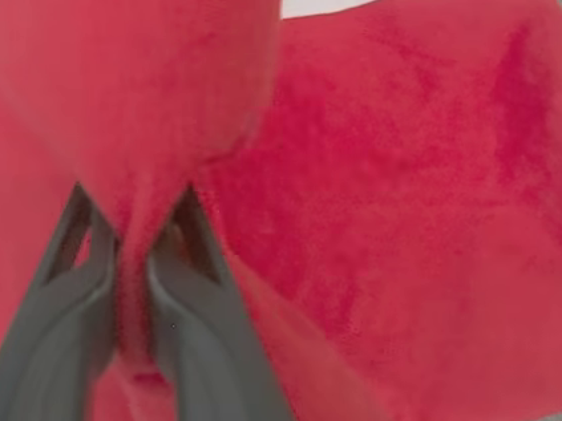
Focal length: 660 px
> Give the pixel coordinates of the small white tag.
The camera can't see the small white tag from here.
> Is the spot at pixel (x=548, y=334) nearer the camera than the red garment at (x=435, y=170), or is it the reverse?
The red garment at (x=435, y=170).
